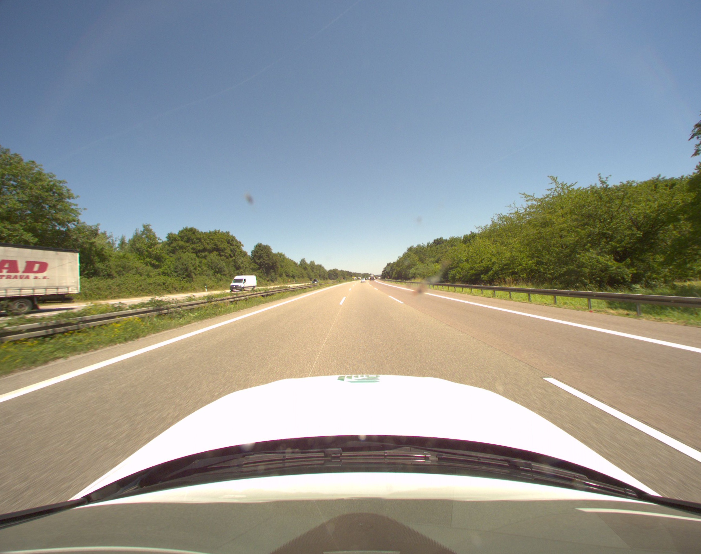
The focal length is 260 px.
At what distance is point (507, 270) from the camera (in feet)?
87.1

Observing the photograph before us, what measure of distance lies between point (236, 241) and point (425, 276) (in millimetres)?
52013

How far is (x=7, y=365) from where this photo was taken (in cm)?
489

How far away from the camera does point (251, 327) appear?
859cm

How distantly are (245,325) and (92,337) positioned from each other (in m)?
3.72

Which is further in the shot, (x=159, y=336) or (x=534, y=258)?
(x=534, y=258)

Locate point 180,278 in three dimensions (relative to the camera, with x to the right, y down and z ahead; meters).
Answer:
(-29.73, 0.46, 44.51)

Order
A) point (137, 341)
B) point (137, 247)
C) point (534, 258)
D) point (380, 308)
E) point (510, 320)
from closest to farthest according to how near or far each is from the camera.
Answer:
point (137, 341) → point (510, 320) → point (380, 308) → point (534, 258) → point (137, 247)

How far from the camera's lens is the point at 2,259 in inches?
554

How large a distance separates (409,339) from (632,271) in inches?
716

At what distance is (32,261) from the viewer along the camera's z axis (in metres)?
15.4

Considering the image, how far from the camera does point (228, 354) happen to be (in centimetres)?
551

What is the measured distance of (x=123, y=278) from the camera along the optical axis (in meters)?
34.5

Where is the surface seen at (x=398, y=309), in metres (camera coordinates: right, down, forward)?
(2.10, 1.63, 12.84)

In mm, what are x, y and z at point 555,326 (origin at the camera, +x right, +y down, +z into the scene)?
(5891, 1473, 7723)

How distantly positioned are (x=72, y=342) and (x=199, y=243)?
6253cm

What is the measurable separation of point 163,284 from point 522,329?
152ft

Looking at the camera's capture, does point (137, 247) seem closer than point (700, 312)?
No

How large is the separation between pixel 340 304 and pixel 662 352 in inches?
503

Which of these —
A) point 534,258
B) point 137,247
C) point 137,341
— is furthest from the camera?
point 137,247

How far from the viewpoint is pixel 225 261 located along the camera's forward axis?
63.1 meters

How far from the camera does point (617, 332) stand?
696 centimetres
